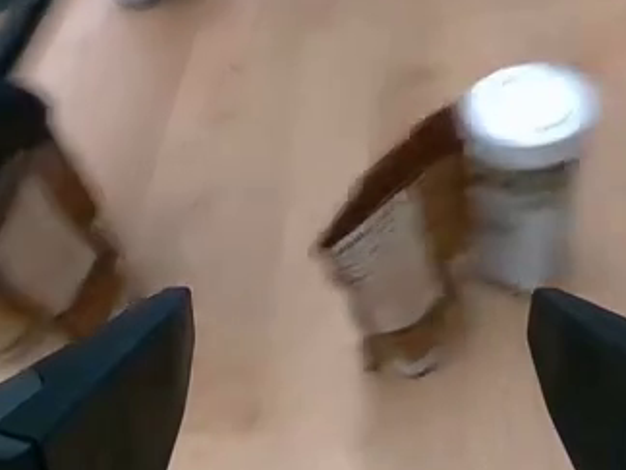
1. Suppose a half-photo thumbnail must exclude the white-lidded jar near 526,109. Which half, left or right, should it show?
left
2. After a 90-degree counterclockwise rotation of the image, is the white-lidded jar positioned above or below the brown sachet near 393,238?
above
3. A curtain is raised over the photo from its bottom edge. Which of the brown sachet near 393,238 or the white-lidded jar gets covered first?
the brown sachet
